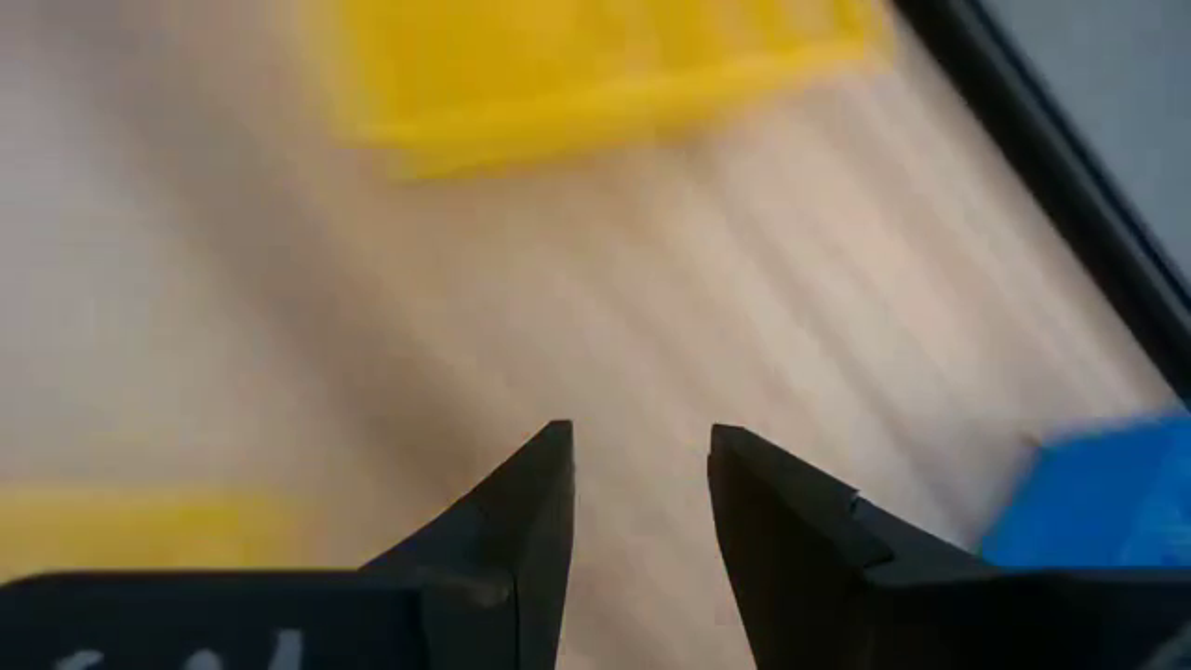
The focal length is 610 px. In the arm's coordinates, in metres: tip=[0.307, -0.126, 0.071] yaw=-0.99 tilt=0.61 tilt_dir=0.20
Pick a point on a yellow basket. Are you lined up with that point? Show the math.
Yellow basket: at (481, 82)
Going straight down, the gripper lands at: (561, 450)
Offset right in the picture: about -0.029 m
Offset up in the picture: about 0.116 m
Picture right, in the arm's axes = (cos(yaw), sin(yaw)) = (cos(-0.99), sin(-0.99)) = (0.549, -0.836)
Picture up, in the arm's axes = (-sin(yaw), cos(yaw)) = (0.836, 0.549)
Move = offset right * picture right + offset up * picture up = -0.029 * (0.549, -0.836) + 0.116 * (0.836, 0.549) = (0.081, 0.088) m
New position = tip + move = (0.307, -0.126) + (0.081, 0.088) = (0.388, -0.038) m
Length of the move = sqrt(0.081^2 + 0.088^2) = 0.120 m
Lined up (within 0.02 m)? 0.120 >= 0.02, so no
